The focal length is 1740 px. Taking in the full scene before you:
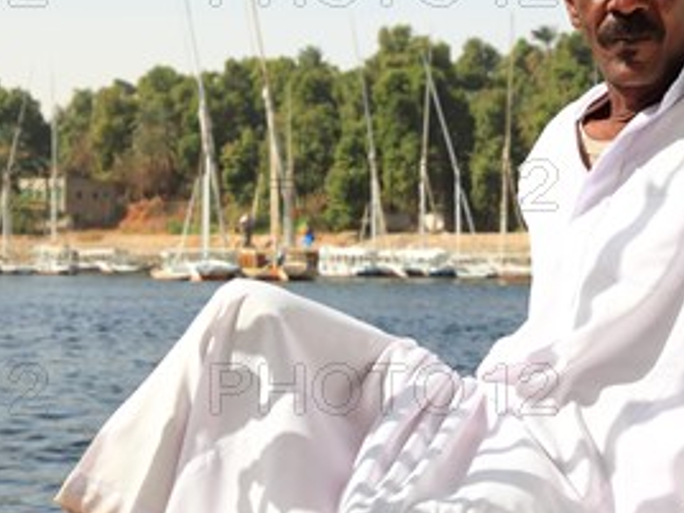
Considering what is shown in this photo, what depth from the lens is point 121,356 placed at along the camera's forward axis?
30057 mm

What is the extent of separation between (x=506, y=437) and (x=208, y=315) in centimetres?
45

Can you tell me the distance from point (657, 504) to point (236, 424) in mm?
591

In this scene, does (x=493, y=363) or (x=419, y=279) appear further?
(x=419, y=279)

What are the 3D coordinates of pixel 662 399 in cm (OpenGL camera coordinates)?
(46, -20, -246)

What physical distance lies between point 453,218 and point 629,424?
248ft

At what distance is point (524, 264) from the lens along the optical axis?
2606 inches

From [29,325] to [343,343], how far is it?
131 ft

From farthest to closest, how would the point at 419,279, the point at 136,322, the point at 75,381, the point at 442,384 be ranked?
the point at 419,279
the point at 136,322
the point at 75,381
the point at 442,384

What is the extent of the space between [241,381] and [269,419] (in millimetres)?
66

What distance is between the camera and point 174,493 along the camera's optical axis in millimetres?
2349

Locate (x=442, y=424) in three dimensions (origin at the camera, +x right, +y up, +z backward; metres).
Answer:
(0.14, -0.23, -2.42)

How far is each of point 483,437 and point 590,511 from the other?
0.60 feet

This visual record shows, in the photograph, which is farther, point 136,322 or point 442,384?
point 136,322

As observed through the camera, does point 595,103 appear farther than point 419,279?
No

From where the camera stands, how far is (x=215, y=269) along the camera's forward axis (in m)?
67.2

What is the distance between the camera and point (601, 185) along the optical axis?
260 centimetres

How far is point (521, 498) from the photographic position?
2.29 meters

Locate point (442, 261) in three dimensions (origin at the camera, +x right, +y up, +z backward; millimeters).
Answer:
(3904, -198, -67390)

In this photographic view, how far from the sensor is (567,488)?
2.39m

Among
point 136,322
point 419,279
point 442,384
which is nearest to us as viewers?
point 442,384

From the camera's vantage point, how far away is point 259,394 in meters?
2.38

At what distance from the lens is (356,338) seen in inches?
96.7
